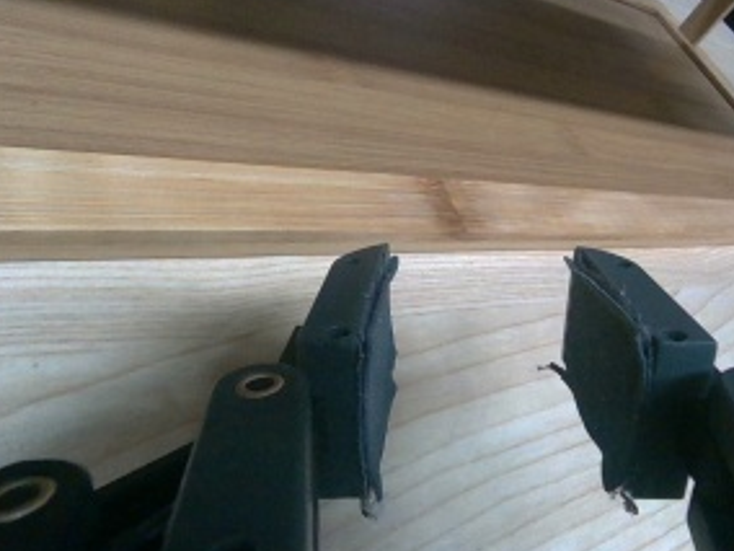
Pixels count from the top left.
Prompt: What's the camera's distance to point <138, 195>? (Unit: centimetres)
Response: 11.8 cm

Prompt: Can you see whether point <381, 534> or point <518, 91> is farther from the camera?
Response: point <518, 91>

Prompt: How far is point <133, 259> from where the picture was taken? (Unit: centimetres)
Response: 12.0 cm

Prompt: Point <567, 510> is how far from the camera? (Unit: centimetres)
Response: 12.4 cm

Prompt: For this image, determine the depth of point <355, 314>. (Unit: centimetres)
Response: 8.0 cm

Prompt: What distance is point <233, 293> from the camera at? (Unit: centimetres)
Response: 12.5 cm

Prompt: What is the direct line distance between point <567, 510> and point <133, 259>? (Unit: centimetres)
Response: 11.0 cm

